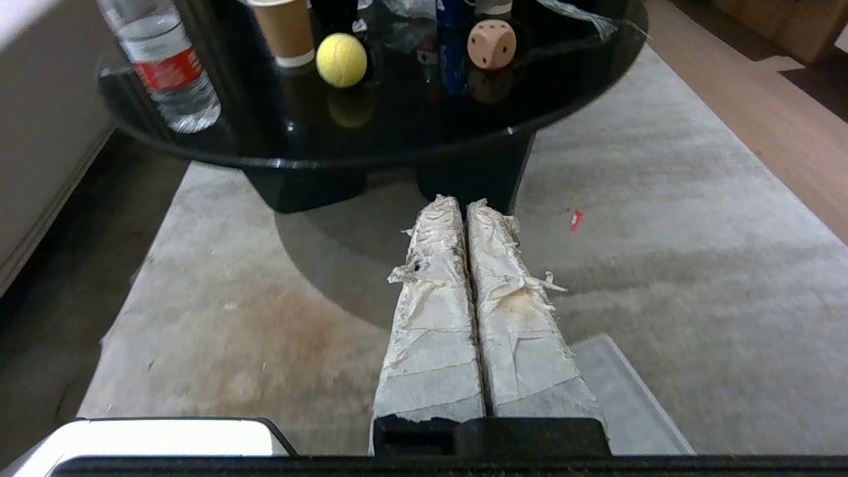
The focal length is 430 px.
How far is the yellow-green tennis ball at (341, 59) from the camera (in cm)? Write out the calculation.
Physical span: about 6.7 cm
Edge pixels: (341, 33), (341, 87)
Span in pixels = 87 - 33 = 54 px
Distance = focal length * physical span / span in pixels = 430 * 6.7 / 54 = 53.4 cm
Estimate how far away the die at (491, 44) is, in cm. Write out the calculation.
Physical span: about 6.7 cm
Edge pixels: (467, 44), (515, 44)
Span in pixels = 515 - 467 = 48 px
Distance = focal length * physical span / span in pixels = 430 * 6.7 / 48 = 60.0 cm
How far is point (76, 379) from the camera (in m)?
0.806
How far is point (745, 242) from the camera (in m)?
0.914
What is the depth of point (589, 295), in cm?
84.9
